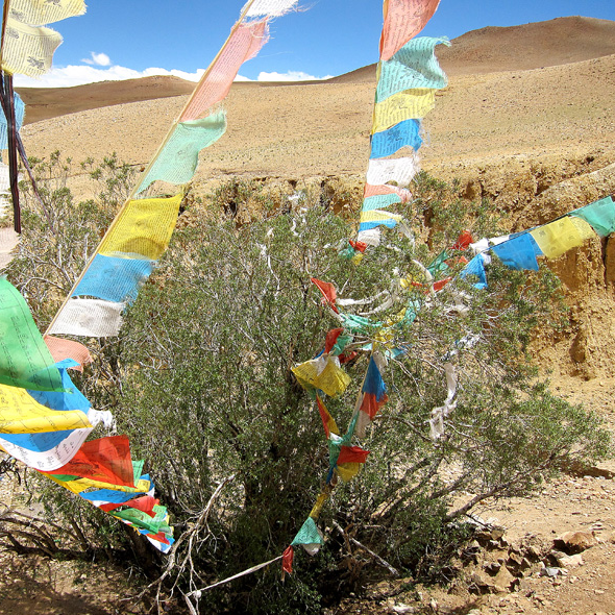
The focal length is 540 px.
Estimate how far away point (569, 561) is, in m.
5.93
